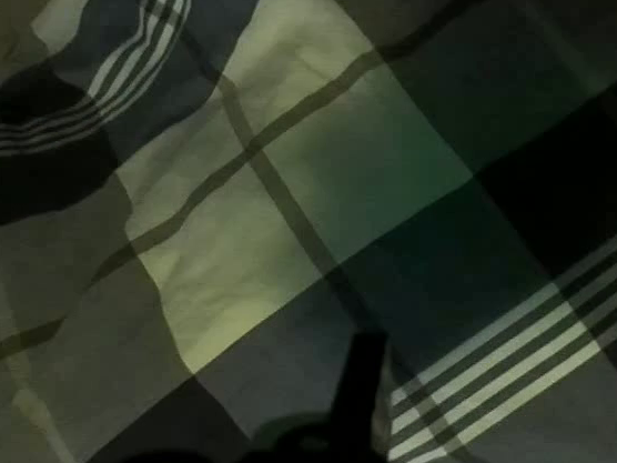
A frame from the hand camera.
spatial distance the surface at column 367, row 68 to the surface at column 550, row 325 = 0.127 m
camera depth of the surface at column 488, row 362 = 0.304 m
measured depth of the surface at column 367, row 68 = 0.333 m
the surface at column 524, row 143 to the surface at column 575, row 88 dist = 0.030 m
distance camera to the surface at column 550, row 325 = 0.301 m
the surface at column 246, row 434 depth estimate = 0.334 m
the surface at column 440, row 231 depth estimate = 0.320 m
